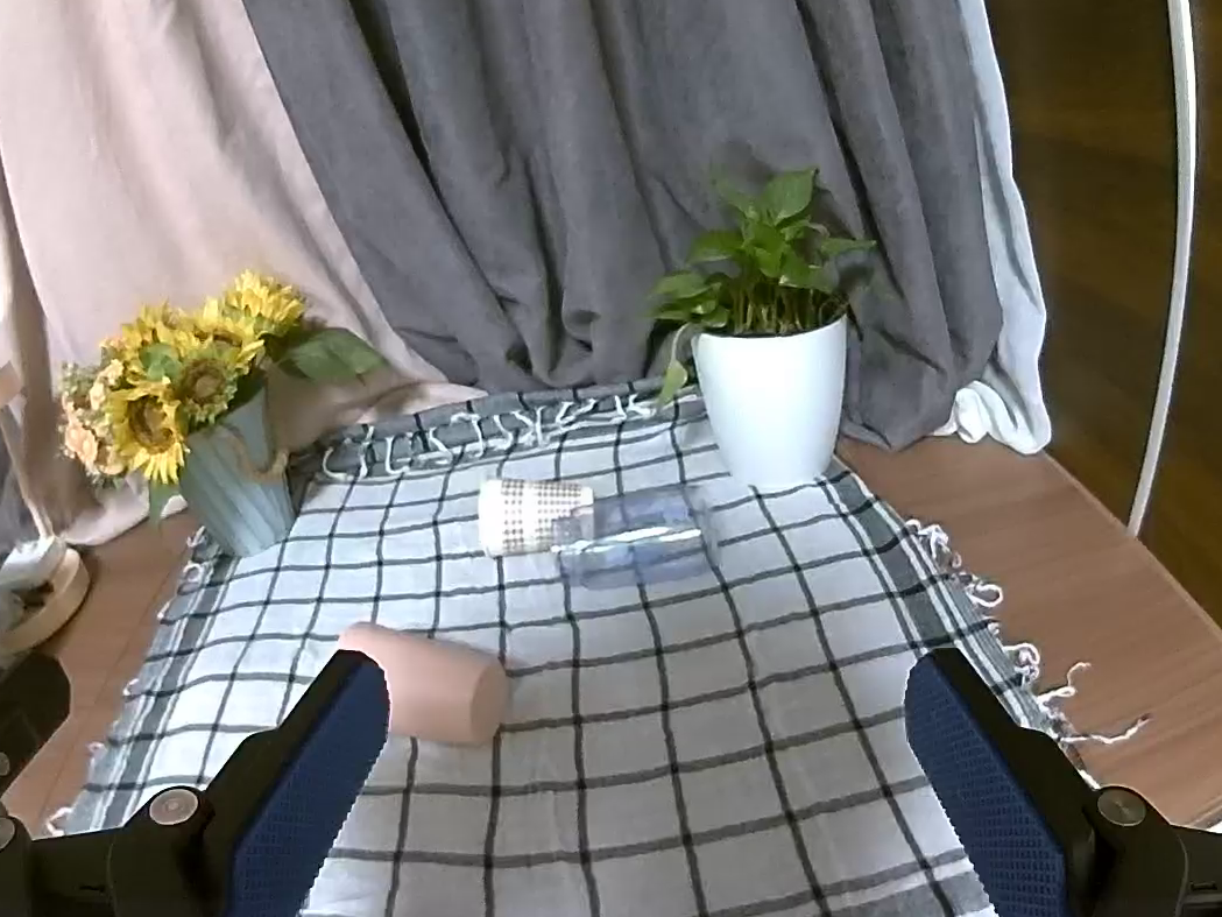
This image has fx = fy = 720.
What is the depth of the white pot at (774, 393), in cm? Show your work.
Actual size ≈ 11.8 cm
Opposite edges: (709, 415), (842, 400)
Apparent size = sqrt((842 - 709)^2 + (415 - 400)^2) = 134 px
Distance = focal length * actual size / apparent size = 720 * 11.8 / 134 = 63.4 cm
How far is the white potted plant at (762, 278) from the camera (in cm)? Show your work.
Actual size ≈ 26.7 cm
Opposite edges: (726, 464), (783, 173)
Apparent size = sqrt((783 - 726)^2 + (464 - 173)^2) = 297 px
Distance = focal length * actual size / apparent size = 720 * 26.7 / 297 = 64.7 cm
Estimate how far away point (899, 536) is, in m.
0.539
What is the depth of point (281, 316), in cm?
62.0
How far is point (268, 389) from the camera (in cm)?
65.1
